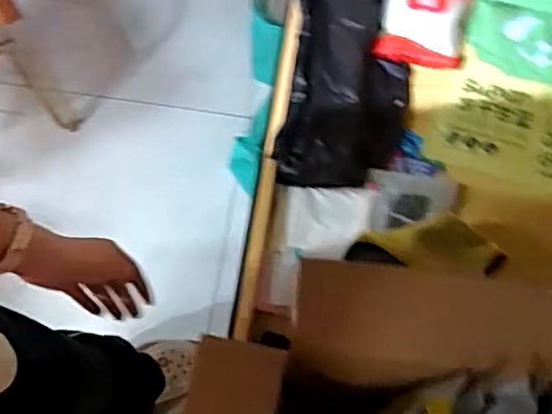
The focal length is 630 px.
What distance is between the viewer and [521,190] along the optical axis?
843 millimetres

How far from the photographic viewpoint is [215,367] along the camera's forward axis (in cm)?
57.2

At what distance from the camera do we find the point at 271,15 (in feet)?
4.791

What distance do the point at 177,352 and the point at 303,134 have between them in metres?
0.676

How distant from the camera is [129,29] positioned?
1725 millimetres

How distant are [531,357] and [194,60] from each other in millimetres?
1327

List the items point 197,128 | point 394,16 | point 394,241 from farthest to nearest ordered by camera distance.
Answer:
point 197,128 > point 394,16 > point 394,241

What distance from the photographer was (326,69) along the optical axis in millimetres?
887

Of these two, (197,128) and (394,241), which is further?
(197,128)

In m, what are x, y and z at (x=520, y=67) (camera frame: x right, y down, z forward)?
(0.349, -0.199, 0.904)

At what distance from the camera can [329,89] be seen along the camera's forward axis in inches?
34.21

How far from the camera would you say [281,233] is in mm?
828

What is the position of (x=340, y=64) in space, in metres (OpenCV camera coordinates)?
(0.090, -0.200, 0.892)

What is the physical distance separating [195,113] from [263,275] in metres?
0.890

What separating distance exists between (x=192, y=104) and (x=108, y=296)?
3.415 feet

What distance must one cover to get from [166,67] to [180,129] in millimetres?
193

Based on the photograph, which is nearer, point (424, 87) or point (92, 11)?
point (424, 87)

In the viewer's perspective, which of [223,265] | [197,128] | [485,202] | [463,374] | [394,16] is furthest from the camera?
[197,128]

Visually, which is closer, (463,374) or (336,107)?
(463,374)

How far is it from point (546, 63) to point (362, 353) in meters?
0.577

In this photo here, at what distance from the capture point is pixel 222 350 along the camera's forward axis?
576mm

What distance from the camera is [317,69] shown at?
88.5 cm

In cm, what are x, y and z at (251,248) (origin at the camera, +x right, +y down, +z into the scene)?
(-3.2, 5.5, 83.5)
